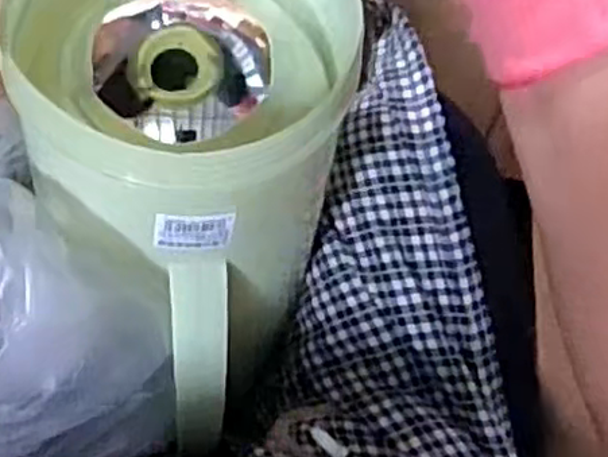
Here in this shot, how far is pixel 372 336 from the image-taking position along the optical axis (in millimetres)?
436

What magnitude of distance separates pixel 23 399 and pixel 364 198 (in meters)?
0.20

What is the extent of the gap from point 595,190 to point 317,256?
19.4 centimetres

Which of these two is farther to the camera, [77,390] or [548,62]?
[77,390]

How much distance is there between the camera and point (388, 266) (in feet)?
1.43

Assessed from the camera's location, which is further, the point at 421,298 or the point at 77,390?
the point at 421,298

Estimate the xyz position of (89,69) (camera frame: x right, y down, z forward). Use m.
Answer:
(-0.093, -0.068, 0.367)

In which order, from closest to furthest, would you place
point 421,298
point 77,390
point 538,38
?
point 538,38
point 77,390
point 421,298

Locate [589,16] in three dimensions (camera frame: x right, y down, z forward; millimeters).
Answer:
(81, -60, 259)

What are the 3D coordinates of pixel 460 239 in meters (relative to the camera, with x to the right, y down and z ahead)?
(0.077, 0.006, 0.441)

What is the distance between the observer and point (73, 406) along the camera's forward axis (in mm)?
369

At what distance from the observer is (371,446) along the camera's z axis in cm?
42.3

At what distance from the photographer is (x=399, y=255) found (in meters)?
0.44

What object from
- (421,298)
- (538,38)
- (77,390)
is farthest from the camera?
(421,298)

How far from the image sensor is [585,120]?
0.894 ft

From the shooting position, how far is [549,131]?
28.3cm

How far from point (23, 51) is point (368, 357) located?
0.22 meters

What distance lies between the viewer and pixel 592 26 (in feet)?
0.85

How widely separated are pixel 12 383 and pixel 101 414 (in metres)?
0.07

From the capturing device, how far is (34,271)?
30.9 cm

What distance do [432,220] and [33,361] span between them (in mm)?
213

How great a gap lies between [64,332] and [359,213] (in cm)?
17.5

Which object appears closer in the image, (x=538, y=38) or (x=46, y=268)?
(x=538, y=38)
